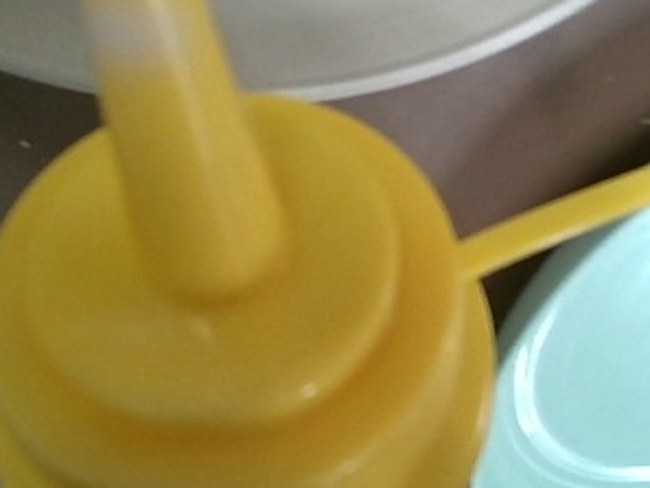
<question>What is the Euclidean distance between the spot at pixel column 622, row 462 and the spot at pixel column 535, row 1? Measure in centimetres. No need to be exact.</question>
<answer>19cm</answer>
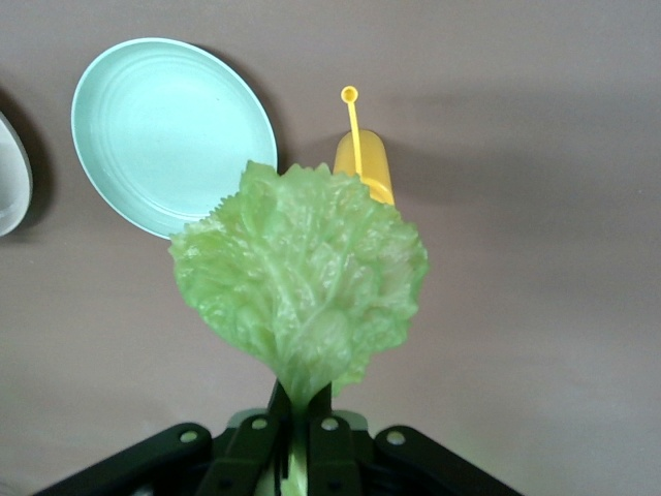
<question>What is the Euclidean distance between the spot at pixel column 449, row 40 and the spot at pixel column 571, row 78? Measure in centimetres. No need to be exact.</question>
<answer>12cm</answer>
